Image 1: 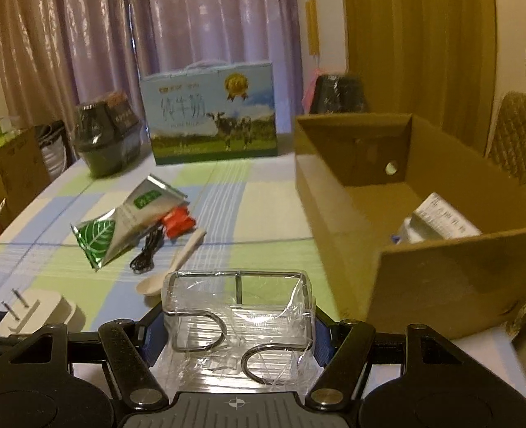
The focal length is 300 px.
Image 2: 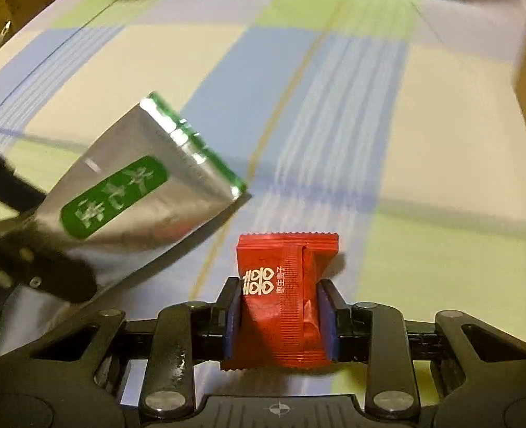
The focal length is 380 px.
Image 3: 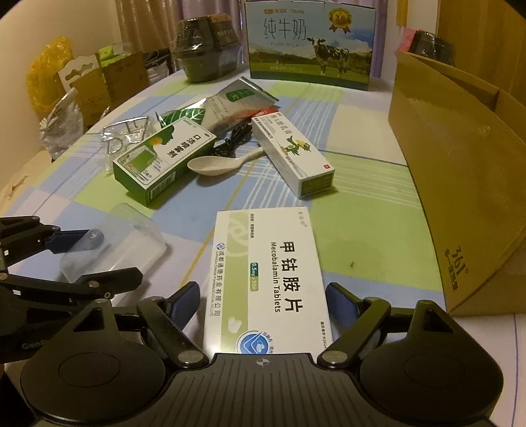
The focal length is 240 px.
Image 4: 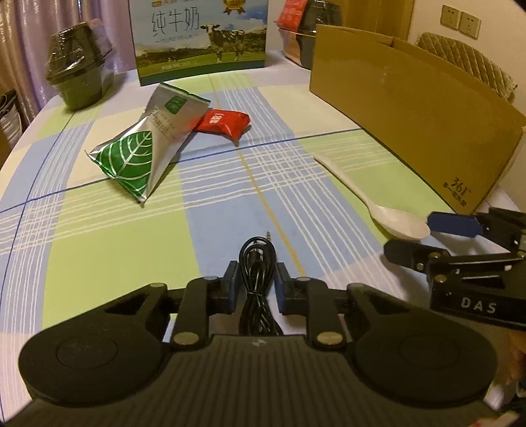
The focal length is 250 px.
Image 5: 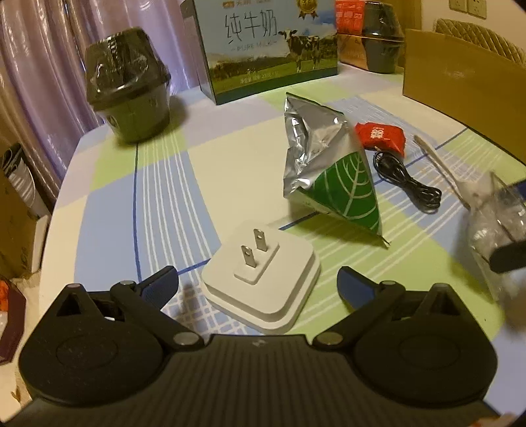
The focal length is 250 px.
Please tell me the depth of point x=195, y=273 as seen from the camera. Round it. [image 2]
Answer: 0.19 m
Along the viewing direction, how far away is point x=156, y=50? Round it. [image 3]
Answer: 1.19 m
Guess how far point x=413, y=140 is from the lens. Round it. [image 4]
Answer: 0.24 m
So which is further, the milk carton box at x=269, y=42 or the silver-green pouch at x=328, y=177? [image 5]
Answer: the milk carton box
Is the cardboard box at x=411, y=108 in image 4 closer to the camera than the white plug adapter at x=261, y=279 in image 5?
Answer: no
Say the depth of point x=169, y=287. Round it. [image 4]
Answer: 0.16 m
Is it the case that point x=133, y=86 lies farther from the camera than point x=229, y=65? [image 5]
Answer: no
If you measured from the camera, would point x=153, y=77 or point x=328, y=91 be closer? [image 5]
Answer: point x=153, y=77
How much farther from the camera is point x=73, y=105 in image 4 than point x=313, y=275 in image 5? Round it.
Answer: 0.20 m
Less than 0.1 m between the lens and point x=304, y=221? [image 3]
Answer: no
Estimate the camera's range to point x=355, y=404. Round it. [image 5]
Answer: 0.04 m
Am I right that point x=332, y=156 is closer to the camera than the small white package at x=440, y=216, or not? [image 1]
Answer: no
